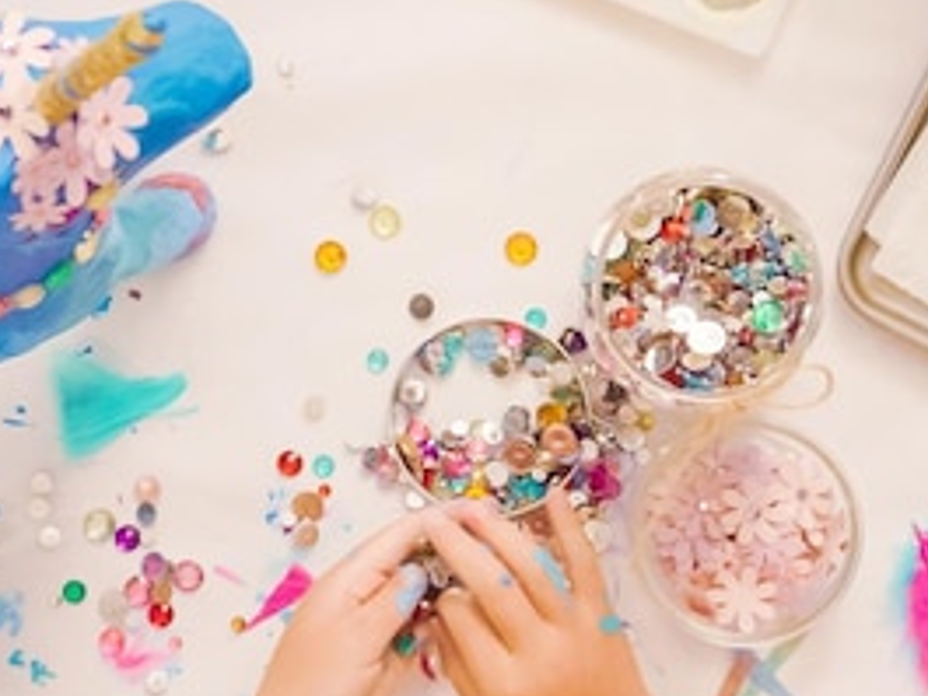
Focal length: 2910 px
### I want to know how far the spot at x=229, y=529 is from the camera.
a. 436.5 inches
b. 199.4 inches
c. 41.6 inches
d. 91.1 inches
c.

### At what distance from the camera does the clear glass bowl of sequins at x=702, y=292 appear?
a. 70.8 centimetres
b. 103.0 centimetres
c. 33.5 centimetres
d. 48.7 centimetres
b.

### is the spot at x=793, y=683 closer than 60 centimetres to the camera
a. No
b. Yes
a.

